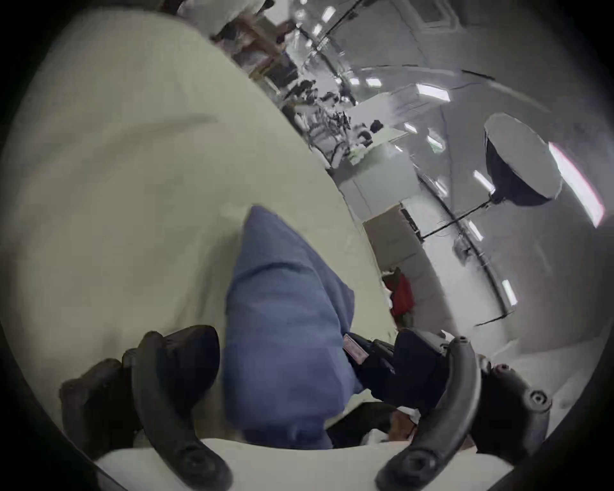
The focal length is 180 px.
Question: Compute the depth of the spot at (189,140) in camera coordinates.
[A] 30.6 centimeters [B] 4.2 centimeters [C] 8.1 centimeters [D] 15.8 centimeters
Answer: [D]

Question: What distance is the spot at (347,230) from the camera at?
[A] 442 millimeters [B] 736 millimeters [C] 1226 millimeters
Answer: [B]

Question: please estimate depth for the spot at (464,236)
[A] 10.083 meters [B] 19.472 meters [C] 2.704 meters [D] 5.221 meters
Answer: [D]

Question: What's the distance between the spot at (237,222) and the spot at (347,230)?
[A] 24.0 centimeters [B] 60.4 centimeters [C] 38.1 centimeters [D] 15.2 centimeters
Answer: [B]

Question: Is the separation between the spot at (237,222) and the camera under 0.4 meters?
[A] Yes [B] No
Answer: [A]

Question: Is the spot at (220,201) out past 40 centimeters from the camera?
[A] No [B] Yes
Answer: [A]

